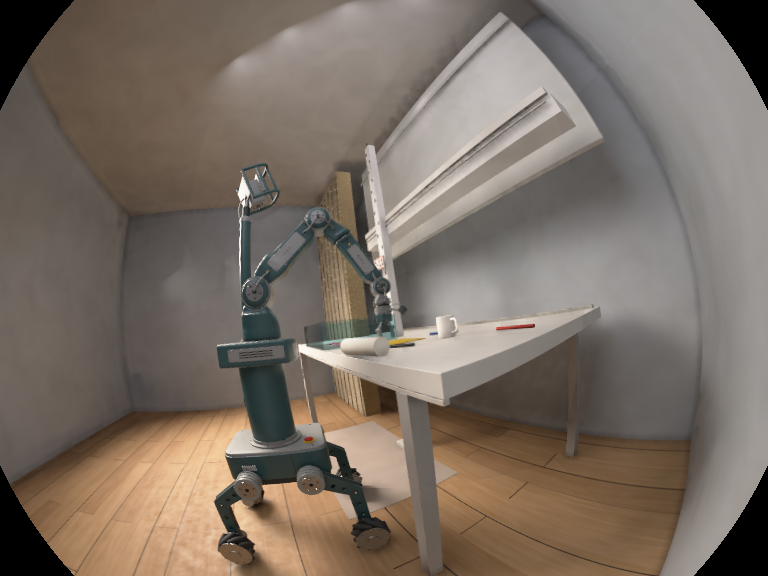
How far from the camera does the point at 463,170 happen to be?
3.237 ft

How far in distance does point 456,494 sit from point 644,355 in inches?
43.42

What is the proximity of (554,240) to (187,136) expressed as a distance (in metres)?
2.929

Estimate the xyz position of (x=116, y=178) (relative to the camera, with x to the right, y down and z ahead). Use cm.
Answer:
(-290.7, -119.0, 146.7)

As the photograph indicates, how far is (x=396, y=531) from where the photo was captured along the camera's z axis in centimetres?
67.2

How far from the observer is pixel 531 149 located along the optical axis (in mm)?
770

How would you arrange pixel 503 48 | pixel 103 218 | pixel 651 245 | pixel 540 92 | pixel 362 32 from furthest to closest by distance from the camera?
pixel 103 218
pixel 362 32
pixel 503 48
pixel 651 245
pixel 540 92

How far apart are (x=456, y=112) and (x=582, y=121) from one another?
842mm

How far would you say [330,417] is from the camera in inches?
86.09

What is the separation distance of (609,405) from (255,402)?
5.371 feet

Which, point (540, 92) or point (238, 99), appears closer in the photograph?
point (540, 92)

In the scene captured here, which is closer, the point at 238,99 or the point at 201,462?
the point at 201,462

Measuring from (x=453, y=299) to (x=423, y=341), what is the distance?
3.517 feet

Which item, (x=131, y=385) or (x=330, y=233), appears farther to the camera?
(x=131, y=385)

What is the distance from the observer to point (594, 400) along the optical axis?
94.8cm

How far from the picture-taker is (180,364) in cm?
231.8

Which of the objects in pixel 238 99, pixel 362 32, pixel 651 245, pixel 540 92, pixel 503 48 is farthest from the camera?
pixel 238 99

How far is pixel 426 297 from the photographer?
7.645ft

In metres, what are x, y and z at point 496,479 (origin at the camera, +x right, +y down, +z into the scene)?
(0.536, 0.912, 0.890)

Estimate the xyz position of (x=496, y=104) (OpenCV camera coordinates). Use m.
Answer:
(0.601, -0.981, 1.022)

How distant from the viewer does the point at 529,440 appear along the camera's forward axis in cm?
114.6

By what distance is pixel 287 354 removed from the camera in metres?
0.768

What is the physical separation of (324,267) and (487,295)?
1967 millimetres
